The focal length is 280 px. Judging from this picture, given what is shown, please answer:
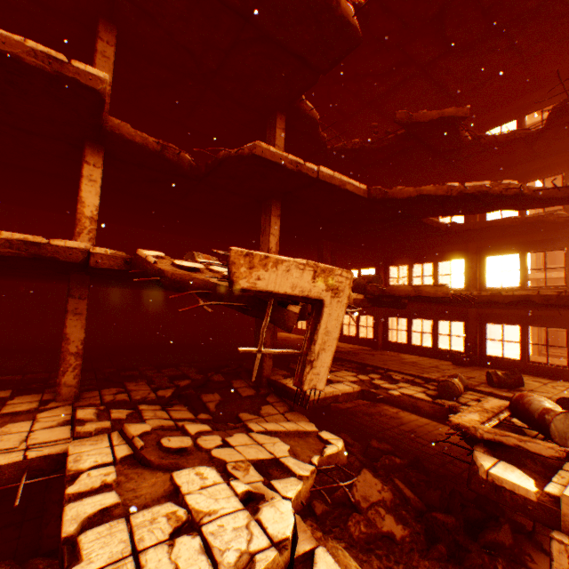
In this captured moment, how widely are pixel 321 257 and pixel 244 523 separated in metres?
12.2

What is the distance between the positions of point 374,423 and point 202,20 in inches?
610

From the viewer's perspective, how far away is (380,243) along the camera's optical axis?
1434cm

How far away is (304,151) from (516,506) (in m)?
12.0

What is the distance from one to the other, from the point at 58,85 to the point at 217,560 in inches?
278

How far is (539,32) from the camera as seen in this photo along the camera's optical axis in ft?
30.9

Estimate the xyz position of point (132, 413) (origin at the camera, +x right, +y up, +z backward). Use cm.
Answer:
(-309, -264, -581)

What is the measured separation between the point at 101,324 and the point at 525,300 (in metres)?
15.9

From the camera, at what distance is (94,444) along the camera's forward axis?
4355 mm

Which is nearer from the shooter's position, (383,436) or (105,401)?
(105,401)

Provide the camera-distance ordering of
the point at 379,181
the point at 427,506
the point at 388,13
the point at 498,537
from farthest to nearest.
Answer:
the point at 379,181
the point at 388,13
the point at 427,506
the point at 498,537

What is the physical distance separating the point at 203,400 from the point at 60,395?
3064 mm

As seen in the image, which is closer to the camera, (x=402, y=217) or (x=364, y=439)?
(x=402, y=217)

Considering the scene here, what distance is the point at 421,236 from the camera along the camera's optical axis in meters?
12.7

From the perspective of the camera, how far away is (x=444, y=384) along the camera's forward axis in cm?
771

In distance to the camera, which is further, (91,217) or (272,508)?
(91,217)

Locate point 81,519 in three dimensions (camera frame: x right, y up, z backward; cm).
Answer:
(-207, -240, -290)

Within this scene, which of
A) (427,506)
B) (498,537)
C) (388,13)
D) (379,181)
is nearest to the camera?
(498,537)

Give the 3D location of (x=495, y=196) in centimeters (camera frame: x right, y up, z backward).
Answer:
(542, 227, -730)

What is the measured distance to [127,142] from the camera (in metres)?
6.34

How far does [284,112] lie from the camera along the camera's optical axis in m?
9.70

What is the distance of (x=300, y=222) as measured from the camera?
11836mm

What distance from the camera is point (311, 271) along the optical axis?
351 centimetres
